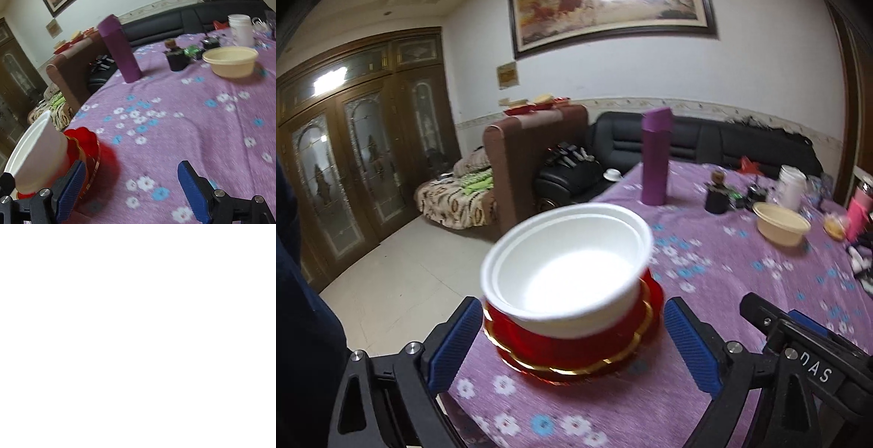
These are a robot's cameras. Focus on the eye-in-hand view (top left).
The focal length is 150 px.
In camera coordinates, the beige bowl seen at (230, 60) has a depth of 24.8 cm.
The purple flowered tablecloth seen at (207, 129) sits 23.5 cm from the camera.
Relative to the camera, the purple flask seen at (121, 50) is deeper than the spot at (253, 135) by 23.8 cm.
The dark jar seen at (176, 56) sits 39.3 cm from the camera.
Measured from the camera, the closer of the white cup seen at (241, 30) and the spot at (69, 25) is the white cup seen at (241, 30).
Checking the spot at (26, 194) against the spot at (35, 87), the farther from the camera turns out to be the spot at (35, 87).
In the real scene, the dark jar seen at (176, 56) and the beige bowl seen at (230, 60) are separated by 17.2 cm, point to point.
